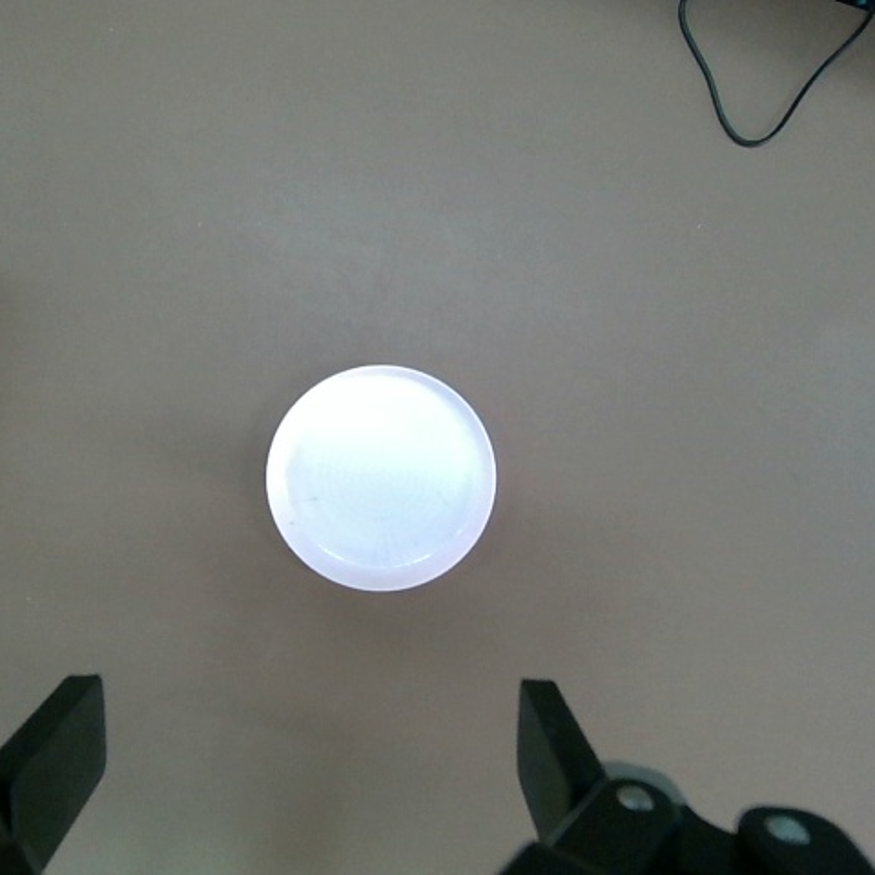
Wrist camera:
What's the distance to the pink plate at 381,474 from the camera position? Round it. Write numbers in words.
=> fifty-nine centimetres
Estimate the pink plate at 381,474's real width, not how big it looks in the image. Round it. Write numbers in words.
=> nineteen centimetres
